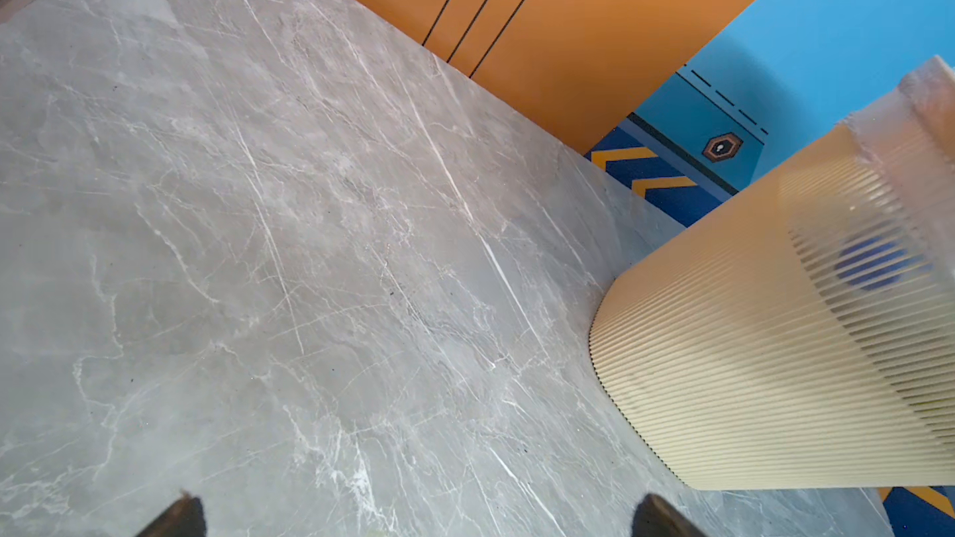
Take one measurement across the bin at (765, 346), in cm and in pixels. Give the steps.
Actual span ≈ 25.7 cm
Edges: (829, 132), (832, 487)
Apparent span = √((832 − 829)² + (487 − 132)²) = 355 px
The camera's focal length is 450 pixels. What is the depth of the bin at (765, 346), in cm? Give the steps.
Distance from the camera = focal length × actual span ÷ apparent span = 450 × 25.7 ÷ 355 = 32.6 cm
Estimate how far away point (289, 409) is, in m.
0.296
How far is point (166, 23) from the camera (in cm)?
38.3
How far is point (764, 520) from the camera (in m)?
0.482
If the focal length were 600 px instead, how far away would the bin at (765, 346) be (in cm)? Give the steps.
Distance from the camera = focal length × actual span ÷ apparent span = 600 × 25.7 ÷ 355 = 43.4 cm
